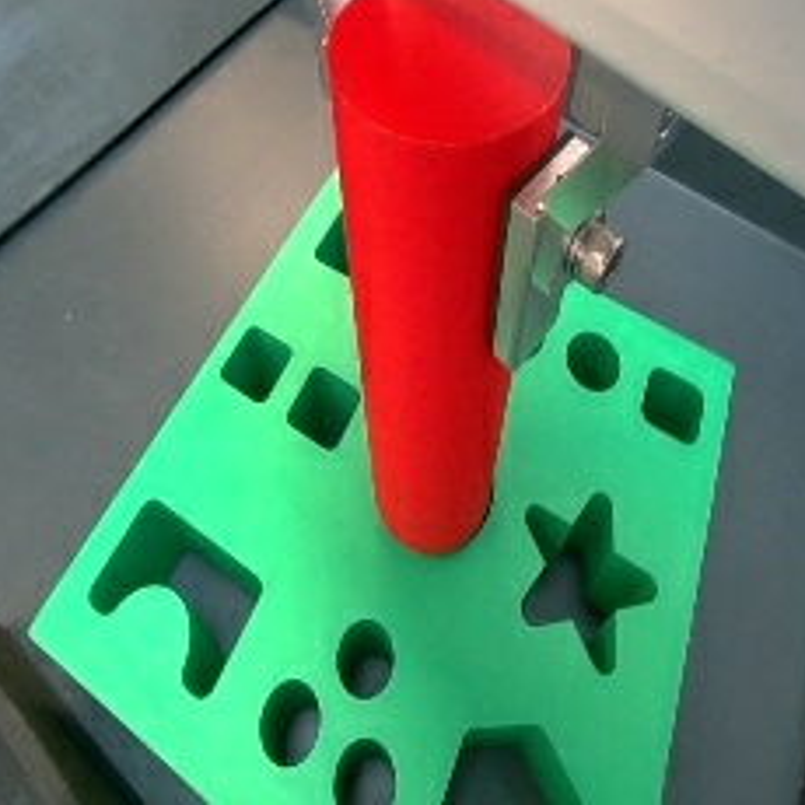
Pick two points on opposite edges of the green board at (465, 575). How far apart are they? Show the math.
Physical size ≈ 23.0 cm
Edge pixels: (155, 438), (680, 670)
Size in pixels = √((680 - 155)² + (670 - 438)²) = 574 px
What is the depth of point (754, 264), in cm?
36.2
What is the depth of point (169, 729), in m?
0.196
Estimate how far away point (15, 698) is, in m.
0.200
